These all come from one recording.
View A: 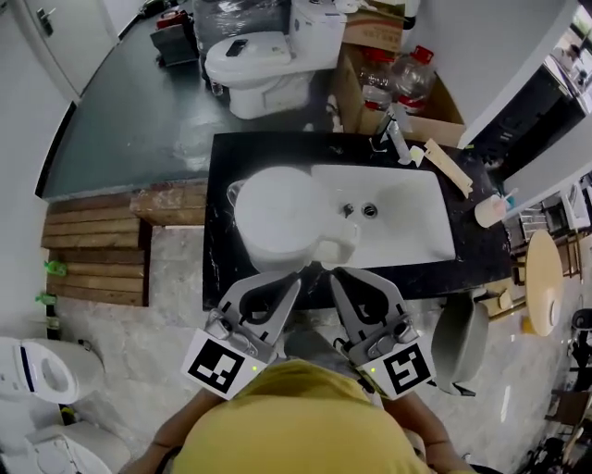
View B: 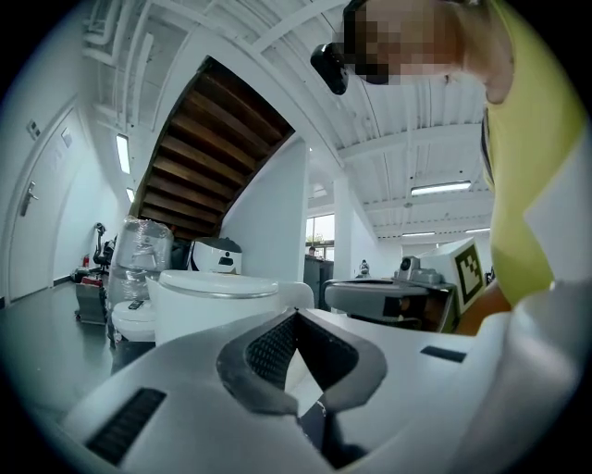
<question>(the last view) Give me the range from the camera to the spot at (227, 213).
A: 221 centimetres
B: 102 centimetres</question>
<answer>A</answer>
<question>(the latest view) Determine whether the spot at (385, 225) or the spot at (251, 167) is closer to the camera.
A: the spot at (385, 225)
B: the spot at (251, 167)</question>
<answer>B</answer>
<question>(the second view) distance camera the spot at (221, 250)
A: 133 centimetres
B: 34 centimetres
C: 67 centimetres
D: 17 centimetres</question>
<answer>A</answer>
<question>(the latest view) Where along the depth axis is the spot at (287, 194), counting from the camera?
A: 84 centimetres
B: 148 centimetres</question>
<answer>B</answer>
